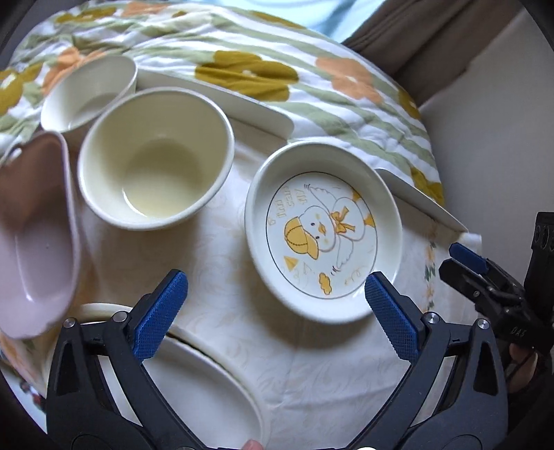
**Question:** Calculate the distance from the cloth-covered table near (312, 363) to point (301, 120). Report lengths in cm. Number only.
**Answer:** 49.7

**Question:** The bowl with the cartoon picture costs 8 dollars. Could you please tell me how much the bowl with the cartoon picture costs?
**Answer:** The bowl with the cartoon picture costs 8 dollars.

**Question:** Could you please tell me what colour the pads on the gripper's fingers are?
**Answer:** The pads on the gripper's fingers are blue.

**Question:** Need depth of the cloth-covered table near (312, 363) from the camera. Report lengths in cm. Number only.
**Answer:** 15.8

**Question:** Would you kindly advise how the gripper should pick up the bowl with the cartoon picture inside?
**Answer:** Please grip it gently by the rim and keep it level while lifting it.

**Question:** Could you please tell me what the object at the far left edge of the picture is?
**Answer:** A pinkish, rounded dish

